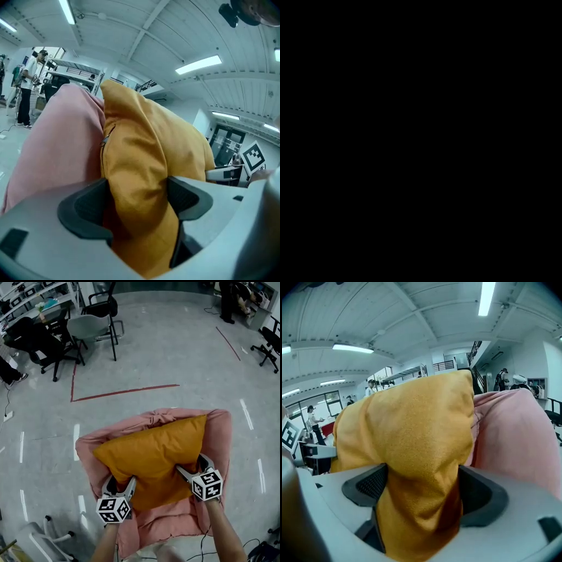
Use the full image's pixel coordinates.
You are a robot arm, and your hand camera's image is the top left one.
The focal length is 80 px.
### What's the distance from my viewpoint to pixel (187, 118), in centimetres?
339.4 centimetres

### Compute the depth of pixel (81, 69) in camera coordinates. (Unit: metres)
1.878 metres

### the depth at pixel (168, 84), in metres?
3.096 metres

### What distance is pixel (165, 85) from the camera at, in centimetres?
311.1 centimetres

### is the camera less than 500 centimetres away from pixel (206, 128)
yes

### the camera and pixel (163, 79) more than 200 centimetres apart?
yes

